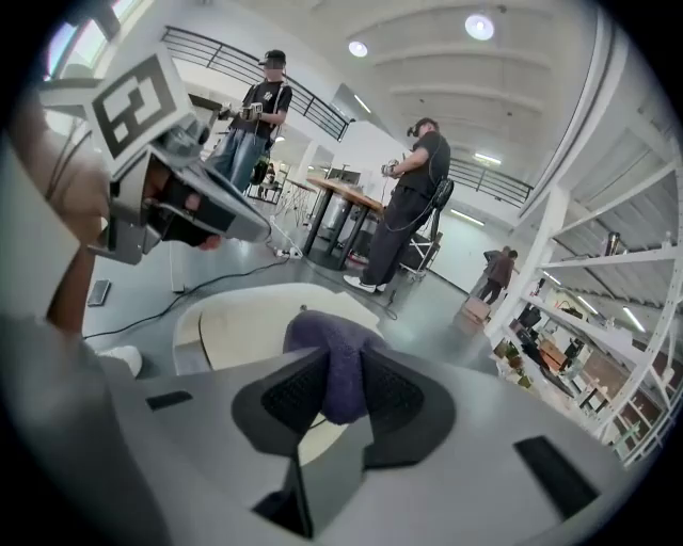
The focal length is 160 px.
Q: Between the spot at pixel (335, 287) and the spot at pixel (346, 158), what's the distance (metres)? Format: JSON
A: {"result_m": 4.699}
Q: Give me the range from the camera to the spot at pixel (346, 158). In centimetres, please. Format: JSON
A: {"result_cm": 440.0}
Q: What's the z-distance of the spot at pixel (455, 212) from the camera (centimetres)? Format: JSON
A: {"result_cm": 445.8}
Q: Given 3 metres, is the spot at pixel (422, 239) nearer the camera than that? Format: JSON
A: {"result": true}
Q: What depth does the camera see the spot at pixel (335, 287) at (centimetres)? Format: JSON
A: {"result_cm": 129.5}
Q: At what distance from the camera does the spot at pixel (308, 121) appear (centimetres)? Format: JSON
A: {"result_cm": 386.6}
